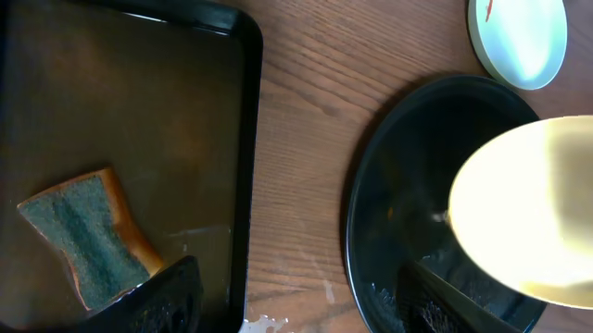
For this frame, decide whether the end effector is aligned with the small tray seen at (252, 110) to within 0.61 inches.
No.
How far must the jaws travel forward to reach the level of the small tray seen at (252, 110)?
0.181 meters along the approach axis.
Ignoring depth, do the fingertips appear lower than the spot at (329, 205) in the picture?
Yes.
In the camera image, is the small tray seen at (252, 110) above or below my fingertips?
In the camera image, the small tray seen at (252, 110) is above the fingertips.
